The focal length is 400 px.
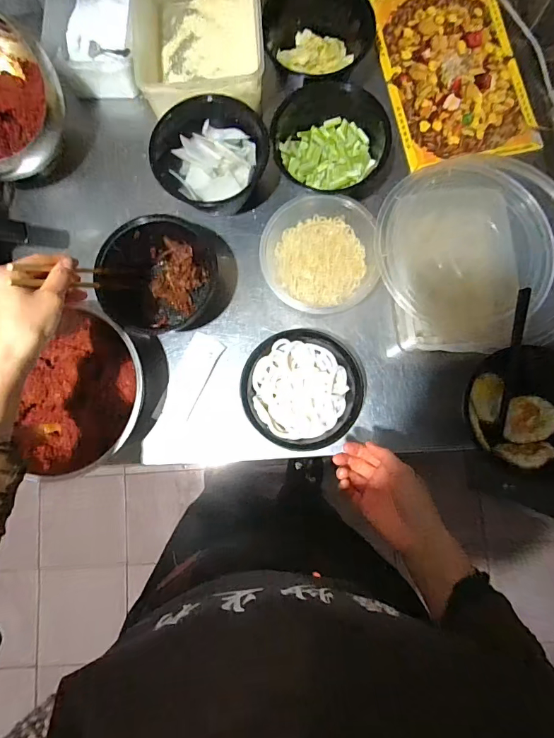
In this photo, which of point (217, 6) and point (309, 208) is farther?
point (217, 6)

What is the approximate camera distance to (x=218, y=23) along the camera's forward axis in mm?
687

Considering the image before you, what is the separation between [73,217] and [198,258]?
0.248 meters

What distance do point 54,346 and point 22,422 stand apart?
0.401ft

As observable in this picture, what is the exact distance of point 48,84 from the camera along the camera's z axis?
545mm

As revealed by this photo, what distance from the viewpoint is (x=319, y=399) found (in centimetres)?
58.8

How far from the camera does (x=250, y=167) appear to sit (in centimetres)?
61.0

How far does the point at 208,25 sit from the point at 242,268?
449mm

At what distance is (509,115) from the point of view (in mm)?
668

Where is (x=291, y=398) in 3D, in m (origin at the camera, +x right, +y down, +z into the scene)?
(0.021, 0.043, 0.589)

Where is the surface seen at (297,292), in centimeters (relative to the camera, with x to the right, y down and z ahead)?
(2.9, -11.2, 58.5)

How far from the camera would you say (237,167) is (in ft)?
2.005

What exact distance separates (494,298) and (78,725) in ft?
2.045

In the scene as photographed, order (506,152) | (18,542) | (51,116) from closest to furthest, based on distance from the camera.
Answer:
(51,116) → (506,152) → (18,542)

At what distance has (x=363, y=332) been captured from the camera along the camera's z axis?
62.8 centimetres

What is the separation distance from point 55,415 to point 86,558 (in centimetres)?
109.6

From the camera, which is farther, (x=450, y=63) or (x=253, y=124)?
(x=450, y=63)

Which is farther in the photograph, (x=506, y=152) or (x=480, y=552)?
(x=480, y=552)

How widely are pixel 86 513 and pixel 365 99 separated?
149.3 centimetres

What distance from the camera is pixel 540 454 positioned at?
0.542m

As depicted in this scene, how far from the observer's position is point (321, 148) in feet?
2.034

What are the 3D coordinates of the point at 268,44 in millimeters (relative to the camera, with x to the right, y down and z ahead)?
(-14, -488, 598)

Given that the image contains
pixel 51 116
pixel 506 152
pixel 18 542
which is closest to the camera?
pixel 51 116
